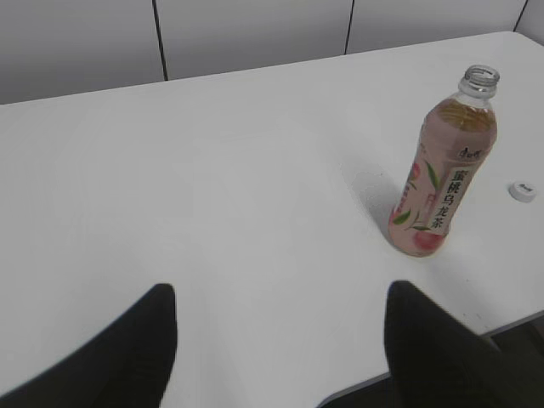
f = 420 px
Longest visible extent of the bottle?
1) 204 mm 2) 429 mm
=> 1
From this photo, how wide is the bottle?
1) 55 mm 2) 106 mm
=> 1
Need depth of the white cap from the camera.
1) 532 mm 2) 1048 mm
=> 1
